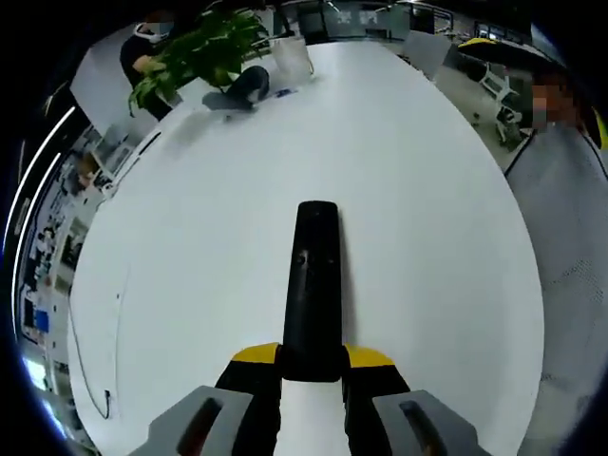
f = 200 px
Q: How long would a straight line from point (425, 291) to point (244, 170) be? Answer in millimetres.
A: about 264 millimeters
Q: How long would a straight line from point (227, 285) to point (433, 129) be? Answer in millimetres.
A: about 358 millimeters
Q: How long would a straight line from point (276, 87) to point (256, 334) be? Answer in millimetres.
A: about 543 millimeters
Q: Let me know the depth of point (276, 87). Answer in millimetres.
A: about 399 millimeters
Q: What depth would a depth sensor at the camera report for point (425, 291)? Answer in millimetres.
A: about 151 millimeters
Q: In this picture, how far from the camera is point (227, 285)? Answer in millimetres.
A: about 187 millimeters
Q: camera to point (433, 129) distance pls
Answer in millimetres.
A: about 238 millimeters
